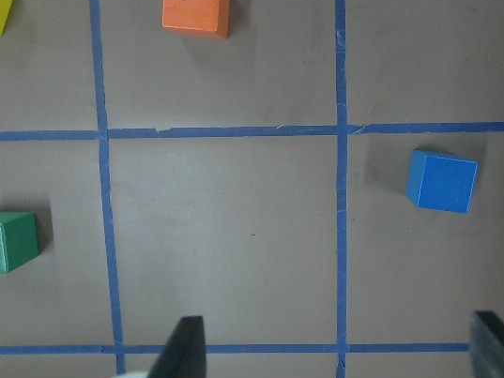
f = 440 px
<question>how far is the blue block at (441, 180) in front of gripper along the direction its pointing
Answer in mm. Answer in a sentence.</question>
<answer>Looking down the gripper's axis, the fingertips are behind the blue block at (441, 180) by 239 mm.</answer>
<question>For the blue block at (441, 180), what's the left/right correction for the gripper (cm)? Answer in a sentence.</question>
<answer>In the left-right direction, the blue block at (441, 180) is displaced from the claw by 11.3 cm to the right.</answer>
